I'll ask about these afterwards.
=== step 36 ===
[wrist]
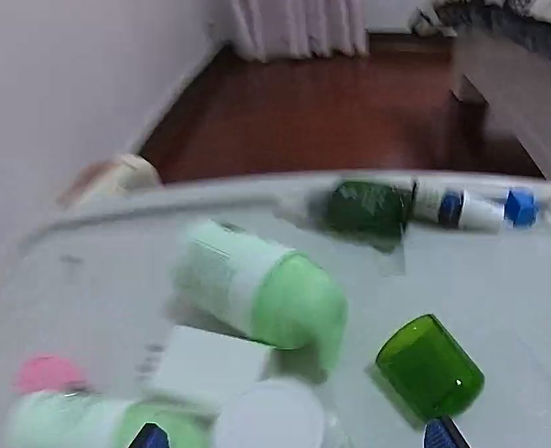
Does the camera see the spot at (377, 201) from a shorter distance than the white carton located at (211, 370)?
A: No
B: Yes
A

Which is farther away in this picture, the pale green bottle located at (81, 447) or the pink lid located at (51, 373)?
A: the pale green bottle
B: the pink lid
B

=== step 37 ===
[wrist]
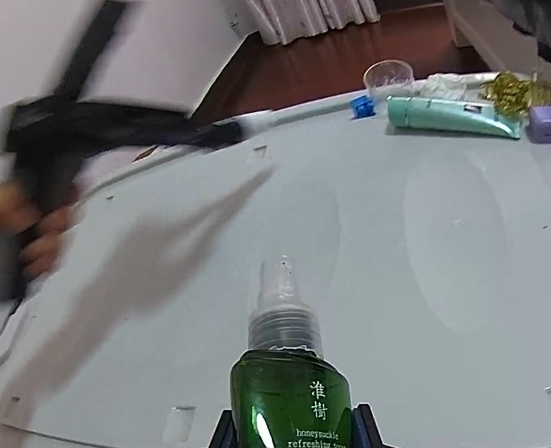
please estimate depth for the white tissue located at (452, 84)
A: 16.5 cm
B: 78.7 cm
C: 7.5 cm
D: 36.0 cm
D

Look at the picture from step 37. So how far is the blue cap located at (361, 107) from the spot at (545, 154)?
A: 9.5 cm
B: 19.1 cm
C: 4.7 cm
B

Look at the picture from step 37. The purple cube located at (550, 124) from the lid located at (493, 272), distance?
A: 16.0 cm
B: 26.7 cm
A

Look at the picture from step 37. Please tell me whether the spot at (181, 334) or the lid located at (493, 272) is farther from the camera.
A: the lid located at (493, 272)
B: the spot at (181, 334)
B

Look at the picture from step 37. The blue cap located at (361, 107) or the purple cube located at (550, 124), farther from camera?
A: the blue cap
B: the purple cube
A

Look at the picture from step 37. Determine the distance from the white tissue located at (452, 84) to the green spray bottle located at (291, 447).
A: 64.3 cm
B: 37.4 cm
B

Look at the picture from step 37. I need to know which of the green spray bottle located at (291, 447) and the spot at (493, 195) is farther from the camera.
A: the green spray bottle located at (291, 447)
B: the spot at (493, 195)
B

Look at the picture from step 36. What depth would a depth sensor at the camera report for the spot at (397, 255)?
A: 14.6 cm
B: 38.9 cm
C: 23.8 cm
C

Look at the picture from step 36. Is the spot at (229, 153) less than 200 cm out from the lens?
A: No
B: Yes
B

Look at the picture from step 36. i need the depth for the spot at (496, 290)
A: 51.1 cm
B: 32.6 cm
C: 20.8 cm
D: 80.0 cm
C

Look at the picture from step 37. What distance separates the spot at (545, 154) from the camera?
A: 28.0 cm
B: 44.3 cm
A

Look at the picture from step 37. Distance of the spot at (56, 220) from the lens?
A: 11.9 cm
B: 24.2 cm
B

